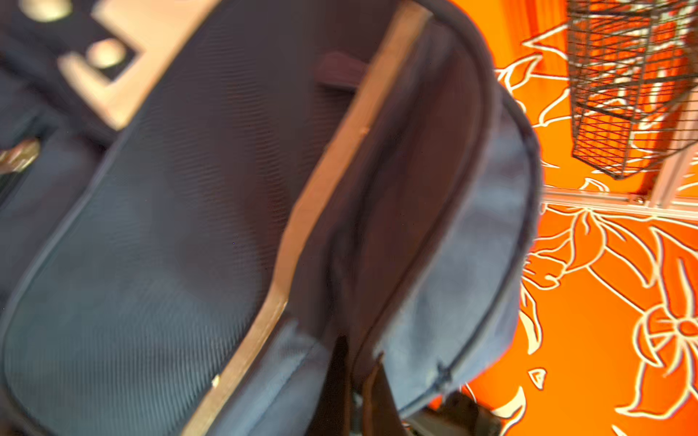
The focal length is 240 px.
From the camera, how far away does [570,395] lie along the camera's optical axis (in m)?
0.537

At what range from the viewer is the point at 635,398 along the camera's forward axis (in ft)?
1.583

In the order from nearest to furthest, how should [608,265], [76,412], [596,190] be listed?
1. [76,412]
2. [608,265]
3. [596,190]

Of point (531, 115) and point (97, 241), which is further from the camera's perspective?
point (531, 115)

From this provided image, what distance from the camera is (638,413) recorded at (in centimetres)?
47.3

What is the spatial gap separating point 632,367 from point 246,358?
767mm

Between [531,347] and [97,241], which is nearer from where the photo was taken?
[97,241]

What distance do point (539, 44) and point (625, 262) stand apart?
516 mm

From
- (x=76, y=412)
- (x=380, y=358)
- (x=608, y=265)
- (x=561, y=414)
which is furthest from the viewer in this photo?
(x=608, y=265)

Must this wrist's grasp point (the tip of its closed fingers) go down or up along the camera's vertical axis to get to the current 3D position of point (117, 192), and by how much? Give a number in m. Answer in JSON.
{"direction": "up", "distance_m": 0.058}

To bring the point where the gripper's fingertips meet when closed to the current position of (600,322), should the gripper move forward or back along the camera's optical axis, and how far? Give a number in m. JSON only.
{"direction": "forward", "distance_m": 0.457}

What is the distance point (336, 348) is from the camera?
0.276ft

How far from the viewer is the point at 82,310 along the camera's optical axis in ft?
0.340

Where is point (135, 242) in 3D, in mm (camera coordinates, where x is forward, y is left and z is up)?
(105, 94, -13)

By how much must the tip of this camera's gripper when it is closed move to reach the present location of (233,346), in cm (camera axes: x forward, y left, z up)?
(1.7, 5.4, -0.7)

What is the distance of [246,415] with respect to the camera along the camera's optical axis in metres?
0.109

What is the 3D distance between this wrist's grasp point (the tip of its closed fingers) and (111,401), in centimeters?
10.1

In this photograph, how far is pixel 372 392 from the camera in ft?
0.217

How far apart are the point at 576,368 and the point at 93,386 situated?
2.607ft

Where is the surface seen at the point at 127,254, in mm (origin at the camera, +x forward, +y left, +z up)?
(105, 97, -18)

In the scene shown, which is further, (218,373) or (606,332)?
(606,332)

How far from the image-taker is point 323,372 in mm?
108

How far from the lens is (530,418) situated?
560mm

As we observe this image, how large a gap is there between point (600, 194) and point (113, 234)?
35.42 inches

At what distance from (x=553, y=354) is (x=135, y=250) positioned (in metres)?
0.797

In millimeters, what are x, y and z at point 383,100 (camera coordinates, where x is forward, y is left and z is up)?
(87, -11, 37)
